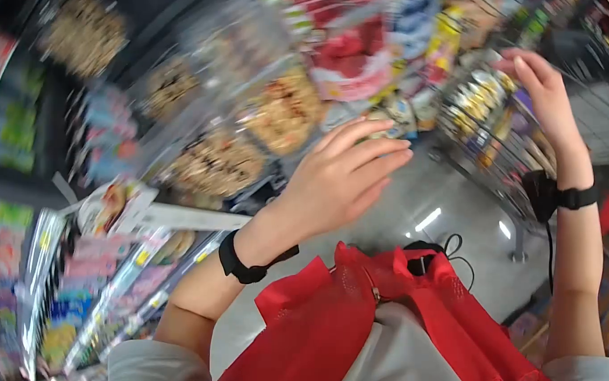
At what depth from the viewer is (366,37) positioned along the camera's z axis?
0.414 metres

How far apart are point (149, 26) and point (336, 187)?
1.762 feet

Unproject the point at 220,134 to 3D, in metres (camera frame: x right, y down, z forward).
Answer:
(-0.145, -0.092, 0.445)

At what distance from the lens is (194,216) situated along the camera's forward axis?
49.8 centimetres

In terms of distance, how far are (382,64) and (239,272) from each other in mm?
476

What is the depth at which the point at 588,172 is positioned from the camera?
184 mm

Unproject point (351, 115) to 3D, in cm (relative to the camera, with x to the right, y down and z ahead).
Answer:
(11.0, -18.2, 64.2)

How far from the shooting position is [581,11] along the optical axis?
2.839 feet

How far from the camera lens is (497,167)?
75.2 cm

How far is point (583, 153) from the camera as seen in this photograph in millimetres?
183

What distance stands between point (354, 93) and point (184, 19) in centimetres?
41.0

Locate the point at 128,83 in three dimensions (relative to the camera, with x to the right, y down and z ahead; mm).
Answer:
(-409, -225, 488)

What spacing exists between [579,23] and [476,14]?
166.5cm

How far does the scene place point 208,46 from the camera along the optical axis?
1.565 ft

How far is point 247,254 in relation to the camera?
0.917 feet

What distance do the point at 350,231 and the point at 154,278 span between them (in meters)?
0.944

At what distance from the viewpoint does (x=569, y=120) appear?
0.186 m
